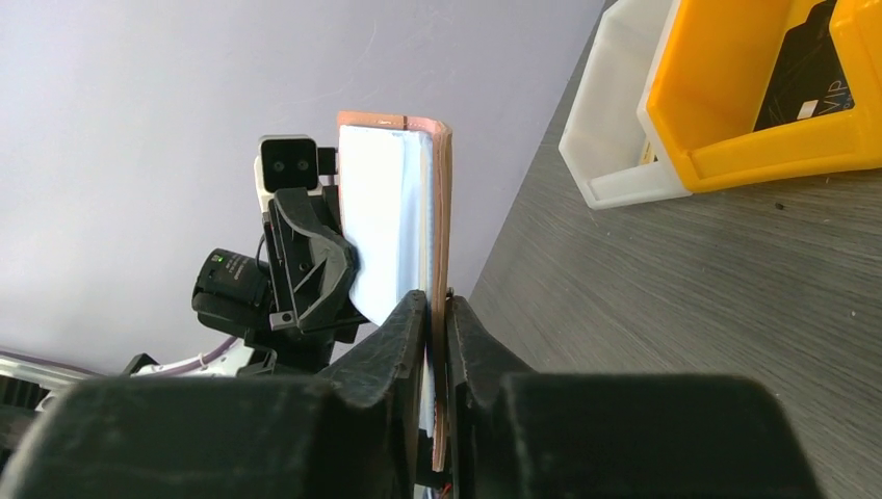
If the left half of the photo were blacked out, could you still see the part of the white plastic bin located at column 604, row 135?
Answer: yes
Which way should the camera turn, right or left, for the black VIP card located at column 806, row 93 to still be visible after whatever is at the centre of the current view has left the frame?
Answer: right
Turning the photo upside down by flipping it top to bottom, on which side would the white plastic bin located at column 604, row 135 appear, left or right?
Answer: right
